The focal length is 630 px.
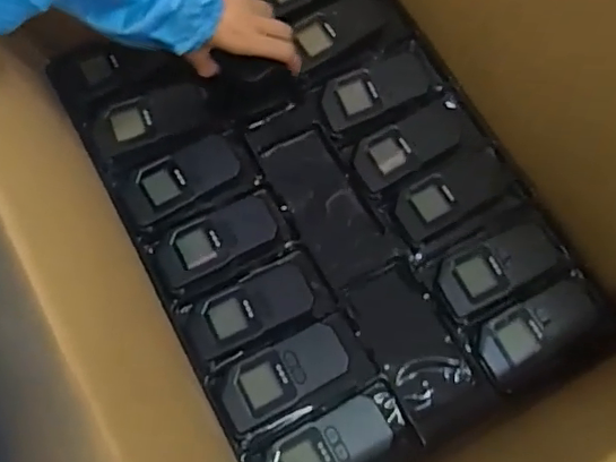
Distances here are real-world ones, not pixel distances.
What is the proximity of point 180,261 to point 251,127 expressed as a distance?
0.155 meters

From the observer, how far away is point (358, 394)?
545mm

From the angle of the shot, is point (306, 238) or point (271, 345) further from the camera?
point (306, 238)

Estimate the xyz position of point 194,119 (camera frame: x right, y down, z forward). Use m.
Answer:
(-0.114, -0.112, 0.632)

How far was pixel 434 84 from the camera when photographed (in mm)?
653

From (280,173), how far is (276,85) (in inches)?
3.65

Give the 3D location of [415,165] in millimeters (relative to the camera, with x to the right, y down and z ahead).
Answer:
(106, -64, 623)

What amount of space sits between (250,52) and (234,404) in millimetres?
312

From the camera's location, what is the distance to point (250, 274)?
580 millimetres

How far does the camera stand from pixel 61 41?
0.621 m

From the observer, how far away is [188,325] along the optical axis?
1.847ft

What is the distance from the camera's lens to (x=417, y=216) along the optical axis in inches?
23.97

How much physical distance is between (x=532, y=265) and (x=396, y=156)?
0.165 meters

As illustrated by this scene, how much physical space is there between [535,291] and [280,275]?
0.231 metres

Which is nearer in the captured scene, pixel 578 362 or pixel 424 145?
pixel 578 362

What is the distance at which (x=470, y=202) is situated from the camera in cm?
61.3

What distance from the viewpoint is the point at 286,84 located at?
0.646 metres

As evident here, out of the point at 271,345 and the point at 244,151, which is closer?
the point at 271,345

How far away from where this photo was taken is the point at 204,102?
0.640 meters

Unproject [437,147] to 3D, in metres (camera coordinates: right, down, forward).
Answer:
(0.130, -0.083, 0.627)

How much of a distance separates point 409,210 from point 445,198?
0.118 ft
